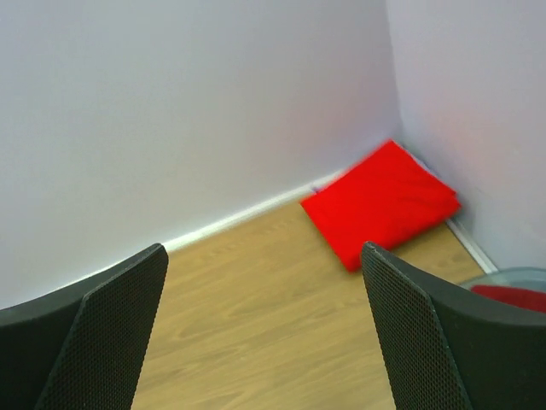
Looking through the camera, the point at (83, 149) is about 66 centimeters away.
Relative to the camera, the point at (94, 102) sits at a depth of 60 centimeters.
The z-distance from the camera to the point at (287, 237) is 72 centimeters.
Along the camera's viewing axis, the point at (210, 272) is 74 centimeters out.
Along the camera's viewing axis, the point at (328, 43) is 61 centimeters out.
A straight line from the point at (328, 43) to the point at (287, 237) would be 39 centimeters long.
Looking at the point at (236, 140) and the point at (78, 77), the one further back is the point at (236, 140).
